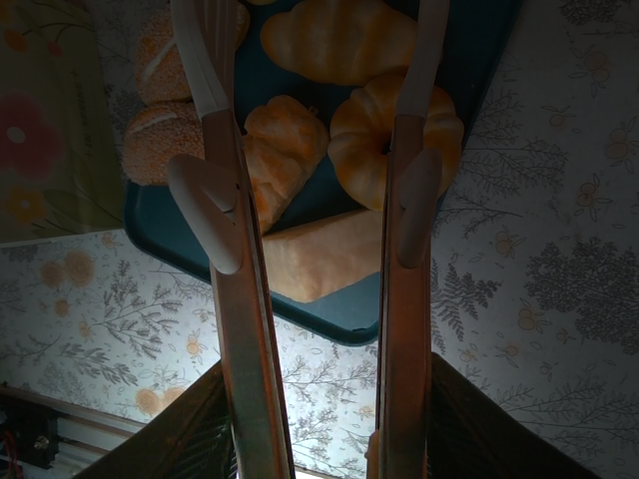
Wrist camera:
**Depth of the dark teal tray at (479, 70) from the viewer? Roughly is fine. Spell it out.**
Twenty-seven centimetres.

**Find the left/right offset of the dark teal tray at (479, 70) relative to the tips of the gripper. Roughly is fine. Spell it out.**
Eleven centimetres right.

